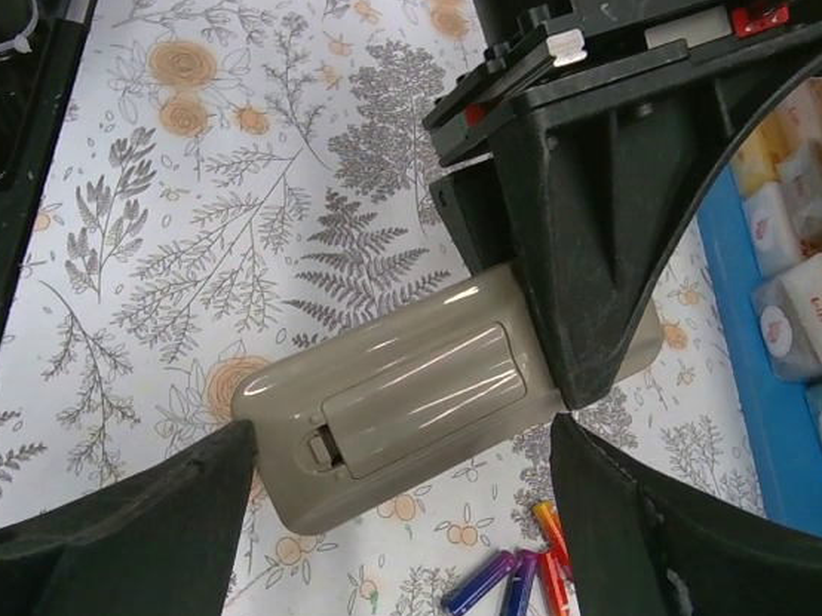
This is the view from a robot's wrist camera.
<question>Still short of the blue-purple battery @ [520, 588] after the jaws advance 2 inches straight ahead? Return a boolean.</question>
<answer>False</answer>
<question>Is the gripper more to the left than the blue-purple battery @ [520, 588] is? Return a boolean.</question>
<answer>True</answer>
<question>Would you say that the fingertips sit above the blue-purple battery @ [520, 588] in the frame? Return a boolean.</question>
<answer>True</answer>
